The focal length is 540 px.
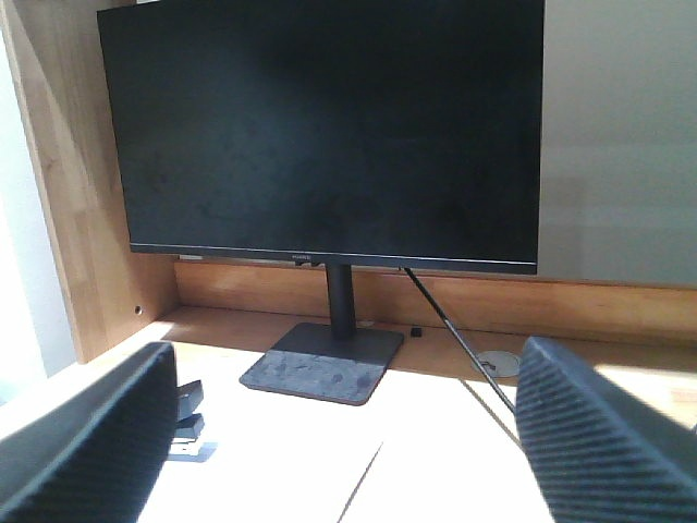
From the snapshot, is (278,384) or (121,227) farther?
(121,227)

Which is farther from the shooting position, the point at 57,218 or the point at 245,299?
the point at 245,299

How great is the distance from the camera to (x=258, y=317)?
90.1cm

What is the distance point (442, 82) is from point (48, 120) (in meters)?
0.517

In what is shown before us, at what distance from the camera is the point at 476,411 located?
1.975 feet

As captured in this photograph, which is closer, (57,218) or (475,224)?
(475,224)

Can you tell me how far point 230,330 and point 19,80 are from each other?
449mm

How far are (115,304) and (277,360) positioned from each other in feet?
0.961

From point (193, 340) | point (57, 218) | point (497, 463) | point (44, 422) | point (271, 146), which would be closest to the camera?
point (44, 422)

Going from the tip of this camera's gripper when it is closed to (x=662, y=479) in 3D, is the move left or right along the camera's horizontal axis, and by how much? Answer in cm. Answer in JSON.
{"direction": "right", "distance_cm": 4.1}

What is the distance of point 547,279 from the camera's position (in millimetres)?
736

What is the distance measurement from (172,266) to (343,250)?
1.470 feet

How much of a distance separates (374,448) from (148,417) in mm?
485

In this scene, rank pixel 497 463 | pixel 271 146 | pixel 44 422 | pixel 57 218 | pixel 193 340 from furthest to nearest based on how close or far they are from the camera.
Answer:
pixel 193 340 > pixel 57 218 > pixel 271 146 > pixel 497 463 > pixel 44 422

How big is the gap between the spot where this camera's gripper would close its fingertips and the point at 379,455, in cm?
45.8

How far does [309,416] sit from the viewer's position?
611 millimetres

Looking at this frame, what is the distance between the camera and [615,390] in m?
0.096

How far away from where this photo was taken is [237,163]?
0.666 metres

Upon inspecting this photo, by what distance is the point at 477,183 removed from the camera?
0.559 metres

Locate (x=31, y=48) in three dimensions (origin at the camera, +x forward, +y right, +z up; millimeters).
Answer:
(686, -399, 246)

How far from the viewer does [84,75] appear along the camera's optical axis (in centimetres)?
76.4

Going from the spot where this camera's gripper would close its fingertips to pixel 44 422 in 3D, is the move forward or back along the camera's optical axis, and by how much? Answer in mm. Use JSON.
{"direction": "back", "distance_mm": 38}

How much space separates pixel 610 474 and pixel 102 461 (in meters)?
0.080

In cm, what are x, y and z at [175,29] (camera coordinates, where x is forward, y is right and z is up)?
(65.2, -20.6, 25.6)

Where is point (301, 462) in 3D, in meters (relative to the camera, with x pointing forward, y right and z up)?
(0.536, -0.046, -0.217)

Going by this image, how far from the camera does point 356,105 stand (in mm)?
589

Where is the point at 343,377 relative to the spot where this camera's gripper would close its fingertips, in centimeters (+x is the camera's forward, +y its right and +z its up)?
(55.9, -0.6, -13.9)
